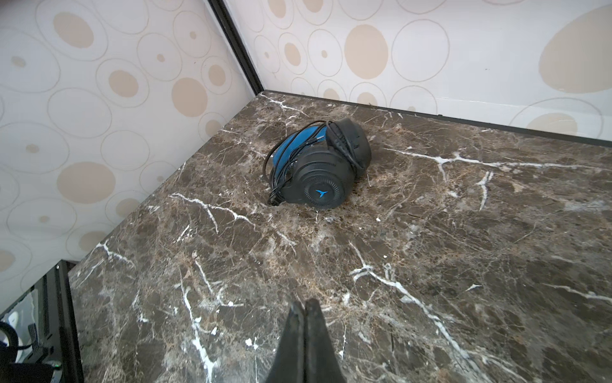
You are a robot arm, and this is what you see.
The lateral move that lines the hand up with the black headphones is 28 millimetres to the right.
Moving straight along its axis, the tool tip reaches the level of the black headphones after 244 millimetres.
